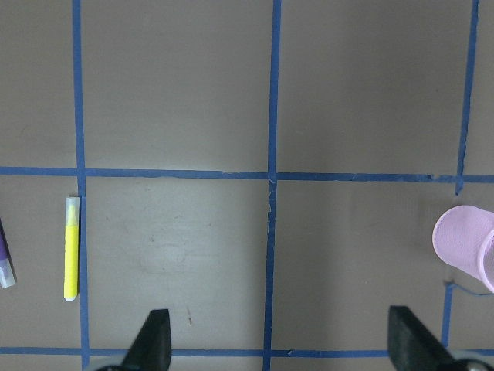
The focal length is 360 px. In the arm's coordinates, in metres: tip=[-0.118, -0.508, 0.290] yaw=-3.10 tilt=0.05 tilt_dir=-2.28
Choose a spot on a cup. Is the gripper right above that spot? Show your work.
Cup: at (466, 246)
Spot straight below the gripper: (252, 213)
Offset right in the image ≈ 0.235 m
Offset up in the image ≈ -0.033 m
Image right, in the arm's axes = (cos(yaw), sin(yaw)) = (cos(-3.10), sin(-3.10)) = (-0.999, -0.042)
Image up, in the arm's axes = (-sin(yaw), cos(yaw)) = (0.042, -0.999)
Move = offset right * image right + offset up * image up = 0.235 * (-0.999, -0.042) + (-0.033) * (0.042, -0.999) = (-0.236, 0.023) m
Target = tip + move = (-0.118, -0.508) + (-0.236, 0.023) = (-0.354, -0.485) m
Length of the move = sqrt((-0.236)^2 + 0.023^2) = 0.237 m
Lined up (within 0.02 m)? 0.237 >= 0.02, so no
